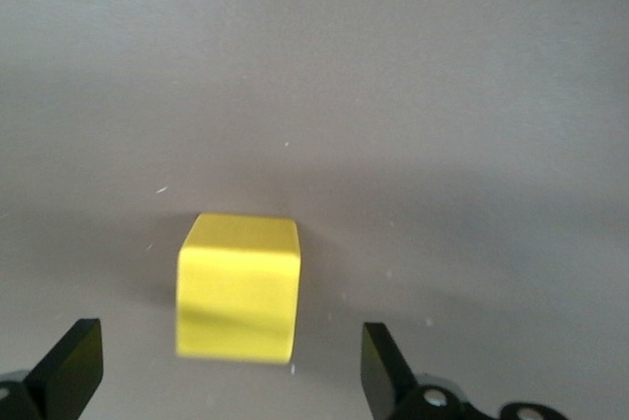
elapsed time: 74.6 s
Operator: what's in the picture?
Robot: A yellow block with rounded edges sits on a plain grey surface with some small white specks, and two black gripper fingers show at the bottom.
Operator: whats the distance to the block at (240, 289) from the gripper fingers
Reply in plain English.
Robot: Approximately 20 millimeters.
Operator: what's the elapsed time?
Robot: 74.6 s
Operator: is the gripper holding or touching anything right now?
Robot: No, the gripper is open and isn't touching anything.
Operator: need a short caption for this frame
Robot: A yellow block on a grey surface between two black gripper fingers.
